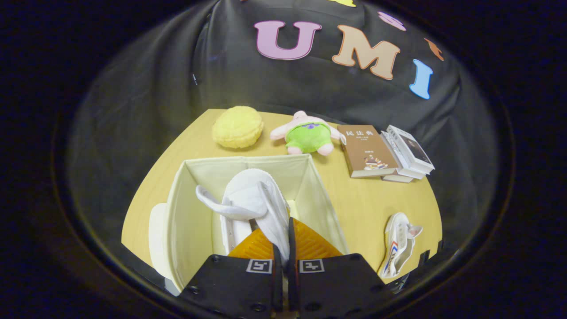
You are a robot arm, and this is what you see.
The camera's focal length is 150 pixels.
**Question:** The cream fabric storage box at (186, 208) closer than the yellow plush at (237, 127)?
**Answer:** yep

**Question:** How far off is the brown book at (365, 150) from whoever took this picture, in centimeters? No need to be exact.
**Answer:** 45 centimeters

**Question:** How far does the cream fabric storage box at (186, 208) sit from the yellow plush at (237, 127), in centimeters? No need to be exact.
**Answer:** 30 centimeters

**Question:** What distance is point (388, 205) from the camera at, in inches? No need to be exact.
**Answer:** 14 inches

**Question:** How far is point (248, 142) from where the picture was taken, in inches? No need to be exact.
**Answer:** 17 inches

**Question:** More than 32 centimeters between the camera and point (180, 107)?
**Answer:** yep

